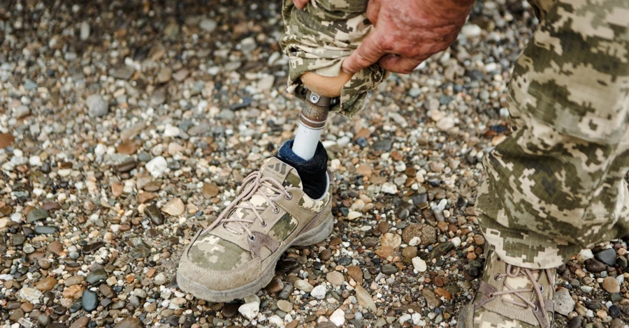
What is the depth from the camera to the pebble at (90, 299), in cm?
209.0
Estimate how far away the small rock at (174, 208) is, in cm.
256.4
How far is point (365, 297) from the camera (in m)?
2.11
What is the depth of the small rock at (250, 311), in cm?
205.5
